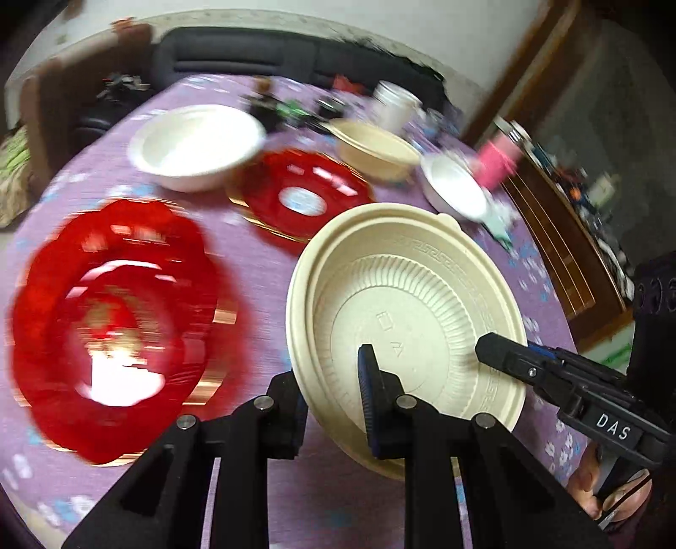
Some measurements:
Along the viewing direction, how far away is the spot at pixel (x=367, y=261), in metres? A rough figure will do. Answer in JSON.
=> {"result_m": 0.15}
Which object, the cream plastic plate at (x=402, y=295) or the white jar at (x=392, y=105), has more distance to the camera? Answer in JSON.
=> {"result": "white jar"}
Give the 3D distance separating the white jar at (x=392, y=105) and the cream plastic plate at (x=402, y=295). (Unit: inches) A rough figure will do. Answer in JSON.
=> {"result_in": 17}
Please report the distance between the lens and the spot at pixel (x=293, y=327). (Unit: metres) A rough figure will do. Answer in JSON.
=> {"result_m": 0.09}
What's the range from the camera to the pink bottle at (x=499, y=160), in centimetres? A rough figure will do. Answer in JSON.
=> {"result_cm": 43}
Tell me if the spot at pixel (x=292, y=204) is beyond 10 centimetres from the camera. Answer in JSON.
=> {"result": true}
